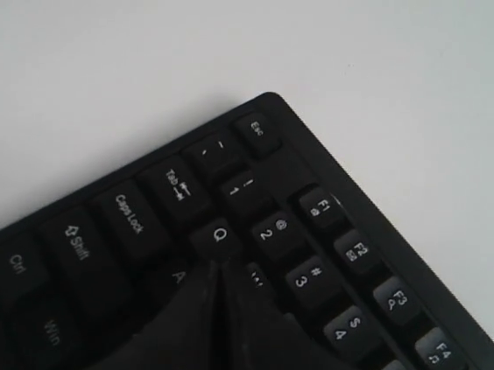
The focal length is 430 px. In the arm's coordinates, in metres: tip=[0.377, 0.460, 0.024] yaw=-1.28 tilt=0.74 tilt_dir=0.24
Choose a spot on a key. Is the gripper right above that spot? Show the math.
Key: at (175, 278)
Going straight down, the gripper lands at: (210, 322)
Gap right in the picture ≈ -0.013 m
Gap up in the picture ≈ 0.012 m
Picture right, in the arm's axes = (cos(yaw), sin(yaw)) = (cos(-1.28), sin(-1.28)) = (0.287, -0.958)
Picture up, in the arm's axes = (-sin(yaw), cos(yaw)) = (0.958, 0.287)
Move = gap right · picture right + gap up · picture up = -0.013 · (0.287, -0.958) + 0.012 · (0.958, 0.287) = (0.008, 0.016) m
Goal = tip + move = (0.377, 0.460) + (0.008, 0.016) = (0.385, 0.476) m
Distance to move = √(0.008² + 0.016²) = 0.018 m
Lined up (within 0.02 m)? 0.018 < 0.02, so yes
